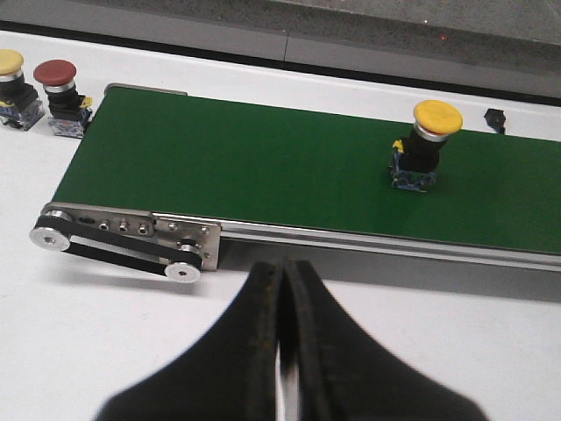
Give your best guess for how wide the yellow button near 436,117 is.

3.6 centimetres

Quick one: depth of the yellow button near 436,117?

33.3 centimetres

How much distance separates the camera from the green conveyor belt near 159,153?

37.0 centimetres

